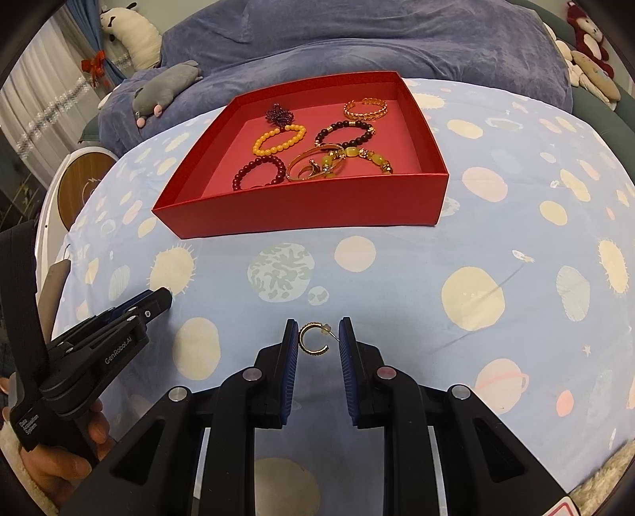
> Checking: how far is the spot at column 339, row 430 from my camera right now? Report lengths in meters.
0.117 m
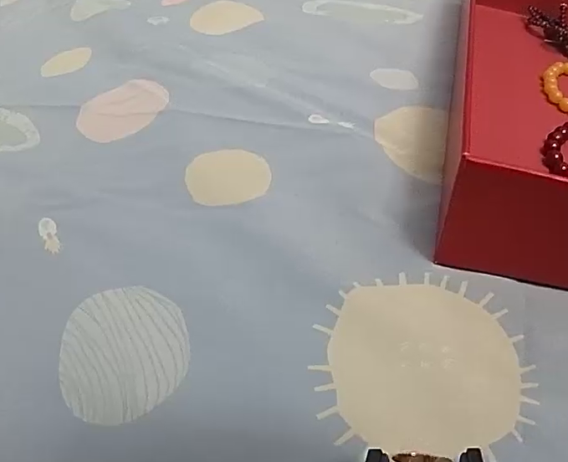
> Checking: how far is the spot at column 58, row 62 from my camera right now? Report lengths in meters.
0.284 m
